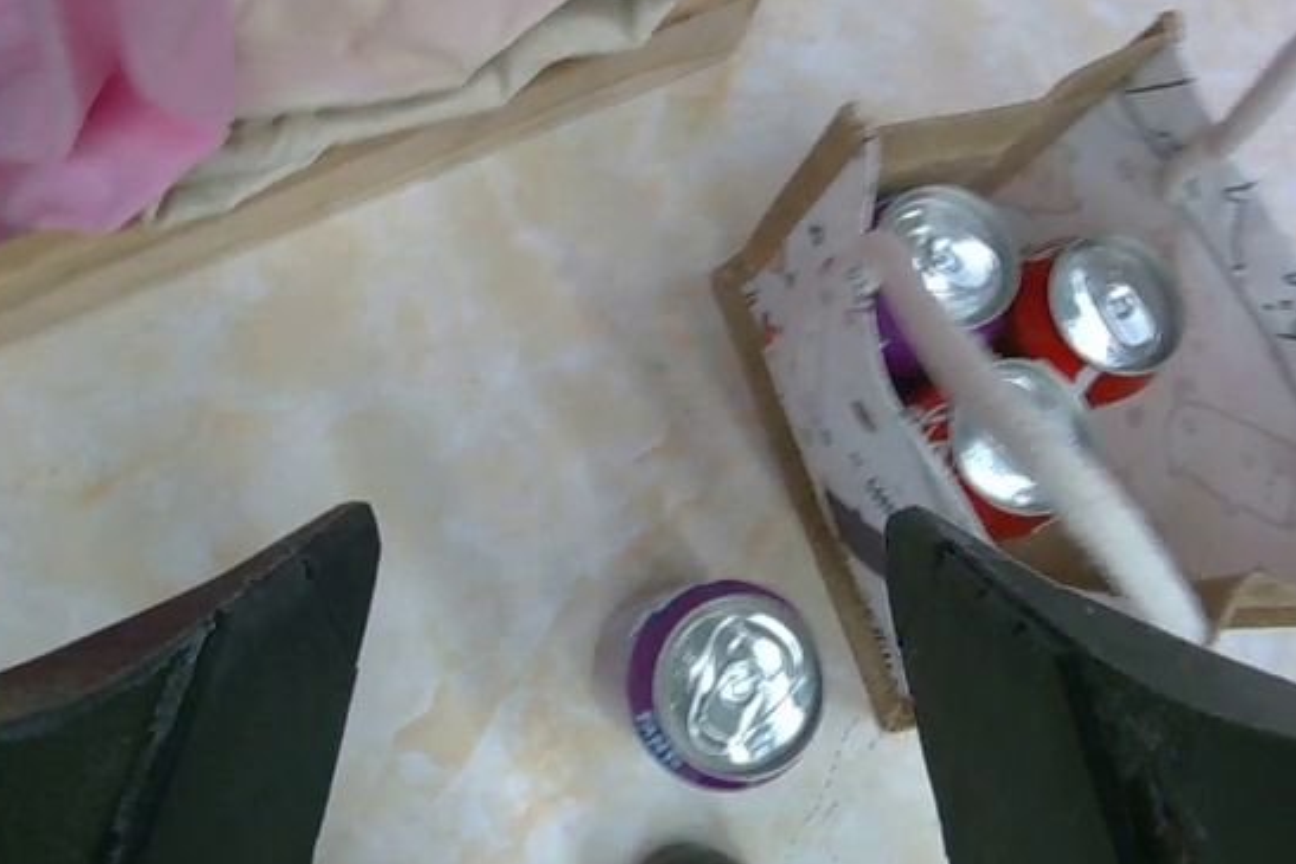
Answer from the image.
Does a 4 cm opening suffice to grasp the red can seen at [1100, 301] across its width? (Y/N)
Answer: N
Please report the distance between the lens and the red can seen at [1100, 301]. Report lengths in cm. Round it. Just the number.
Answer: 33
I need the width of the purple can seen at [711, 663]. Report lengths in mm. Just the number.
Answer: 62
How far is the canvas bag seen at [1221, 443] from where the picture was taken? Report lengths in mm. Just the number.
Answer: 359
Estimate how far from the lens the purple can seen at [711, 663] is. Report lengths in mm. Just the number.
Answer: 280
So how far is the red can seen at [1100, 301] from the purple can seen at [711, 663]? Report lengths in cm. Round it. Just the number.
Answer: 19
